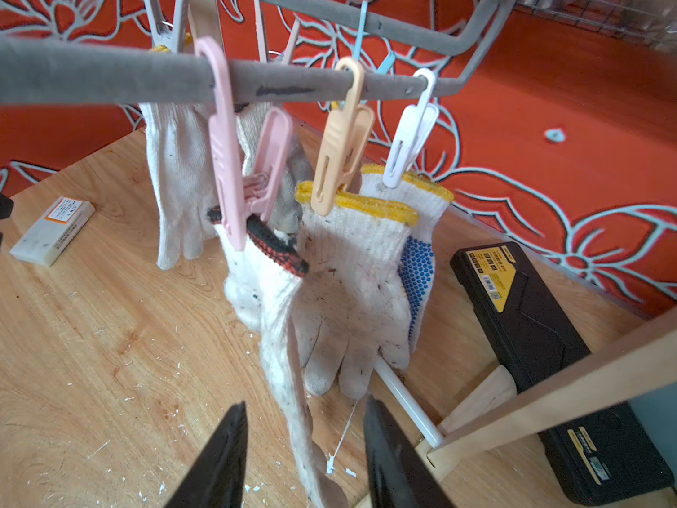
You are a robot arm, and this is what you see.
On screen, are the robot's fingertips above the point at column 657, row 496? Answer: Yes
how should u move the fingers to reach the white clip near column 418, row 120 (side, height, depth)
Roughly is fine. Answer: 3 inches right; 3 inches up; 5 inches forward
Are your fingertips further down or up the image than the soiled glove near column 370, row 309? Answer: Down
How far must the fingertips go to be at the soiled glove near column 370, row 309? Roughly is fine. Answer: Around 6 inches
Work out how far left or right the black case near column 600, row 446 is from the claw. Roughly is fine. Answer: 10 inches right
